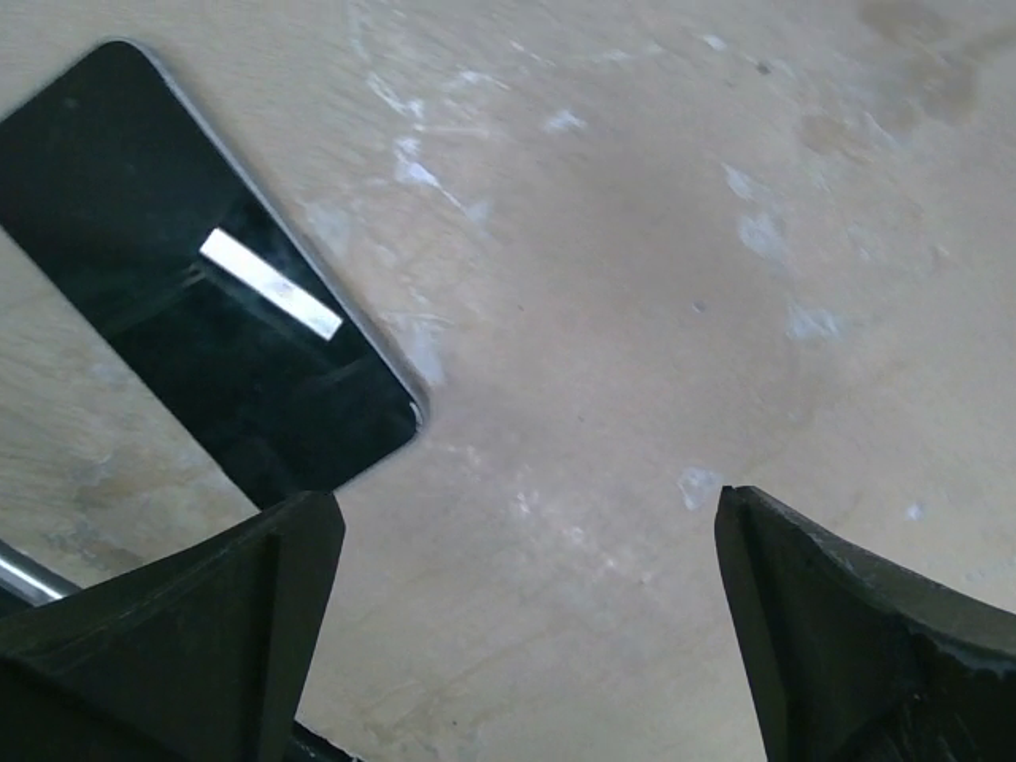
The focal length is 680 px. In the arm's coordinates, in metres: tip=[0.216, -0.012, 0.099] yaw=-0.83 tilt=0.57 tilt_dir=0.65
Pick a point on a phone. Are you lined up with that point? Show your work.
Phone: at (103, 175)
Spot straight below the gripper: (527, 391)
Gap right in the picture ≈ -0.128 m
Gap up in the picture ≈ 0.070 m
Picture right, in the arm's axes = (cos(yaw), sin(yaw)) = (cos(-0.83), sin(-0.83)) = (0.675, -0.738)
Picture up, in the arm's axes = (-sin(yaw), cos(yaw)) = (0.738, 0.675)
Move = gap right × picture right + gap up × picture up = -0.128 × (0.675, -0.738) + 0.070 × (0.738, 0.675) = (-0.035, 0.142) m
Target = tip + move = (0.216, -0.012) + (-0.035, 0.142) = (0.181, 0.130) m
Length of the move = √((-0.035)² + 0.142²) = 0.146 m
Lined up (within 0.02 m)? 0.146 ≥ 0.02, so no
